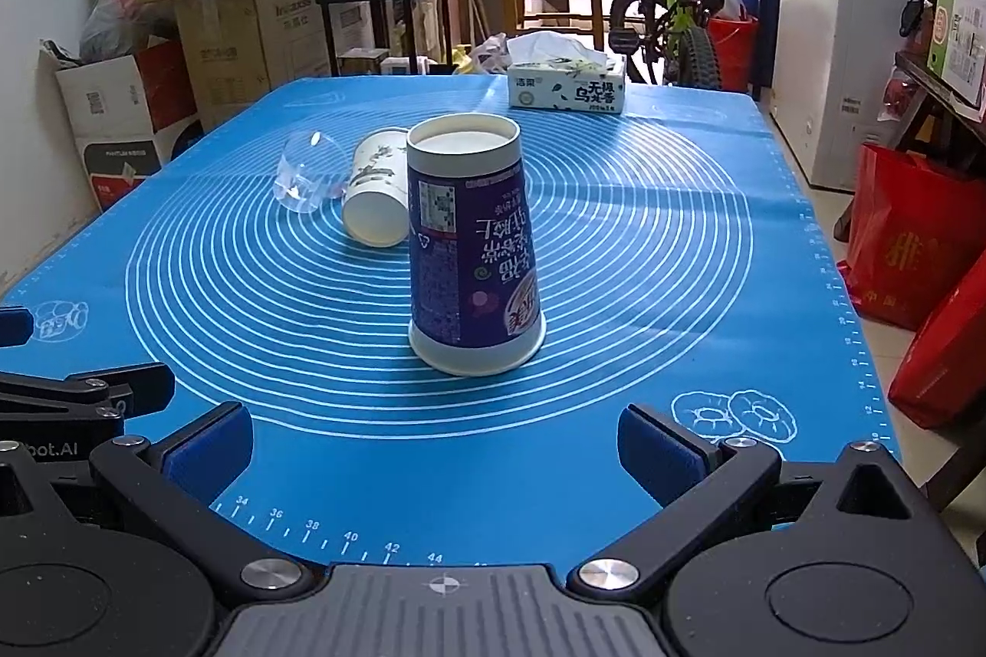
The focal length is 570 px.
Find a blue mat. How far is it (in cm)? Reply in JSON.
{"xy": [660, 274], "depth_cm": 36.4}
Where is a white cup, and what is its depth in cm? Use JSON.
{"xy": [376, 194], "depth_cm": 38.9}
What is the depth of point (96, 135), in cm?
117.4
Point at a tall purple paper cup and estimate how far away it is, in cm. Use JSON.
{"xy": [472, 248], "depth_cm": 26.9}
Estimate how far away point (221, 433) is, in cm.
11.2
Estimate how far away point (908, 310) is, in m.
0.862
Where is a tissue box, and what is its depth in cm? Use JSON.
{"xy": [567, 86], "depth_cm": 60.1}
